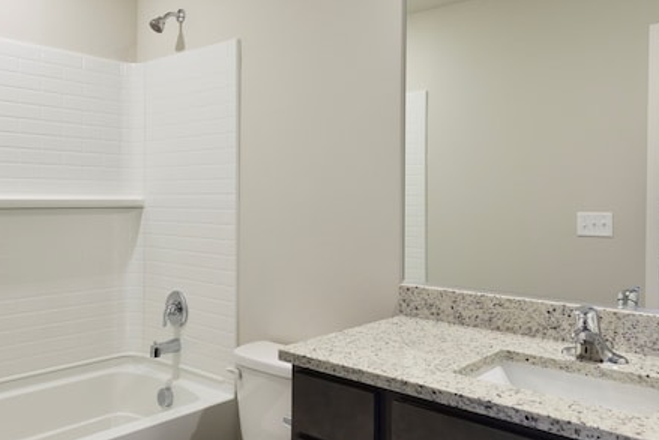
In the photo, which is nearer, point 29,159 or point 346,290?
point 346,290

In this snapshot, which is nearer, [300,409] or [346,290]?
[300,409]

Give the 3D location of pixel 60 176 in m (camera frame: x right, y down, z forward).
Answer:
(-1.27, -0.21, 2.67)

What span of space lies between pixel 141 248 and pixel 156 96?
0.77m

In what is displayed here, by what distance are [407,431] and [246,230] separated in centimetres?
138

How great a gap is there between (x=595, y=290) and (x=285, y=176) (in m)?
1.21

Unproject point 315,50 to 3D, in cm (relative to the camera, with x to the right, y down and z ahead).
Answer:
(-5, -64, 210)

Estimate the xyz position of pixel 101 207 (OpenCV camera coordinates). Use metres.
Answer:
(-1.11, -0.06, 2.77)

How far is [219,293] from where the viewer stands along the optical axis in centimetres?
251

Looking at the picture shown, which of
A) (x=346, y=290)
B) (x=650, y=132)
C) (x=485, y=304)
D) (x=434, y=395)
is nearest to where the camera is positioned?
(x=434, y=395)

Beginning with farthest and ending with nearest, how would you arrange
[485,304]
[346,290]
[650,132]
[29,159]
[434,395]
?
1. [29,159]
2. [346,290]
3. [485,304]
4. [650,132]
5. [434,395]

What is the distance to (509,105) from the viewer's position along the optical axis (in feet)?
5.44

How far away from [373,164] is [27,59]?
5.66 ft

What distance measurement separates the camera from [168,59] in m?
2.75

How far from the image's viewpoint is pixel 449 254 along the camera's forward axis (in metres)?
1.79

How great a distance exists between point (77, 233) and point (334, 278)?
1.39 meters

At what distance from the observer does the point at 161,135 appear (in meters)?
2.80

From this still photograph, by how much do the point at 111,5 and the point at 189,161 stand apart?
0.97 m

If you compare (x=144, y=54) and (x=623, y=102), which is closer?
(x=623, y=102)

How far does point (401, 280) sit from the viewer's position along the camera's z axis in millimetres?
1874

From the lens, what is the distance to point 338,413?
4.29ft

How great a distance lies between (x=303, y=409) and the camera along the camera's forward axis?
4.57 feet

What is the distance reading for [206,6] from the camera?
2548mm
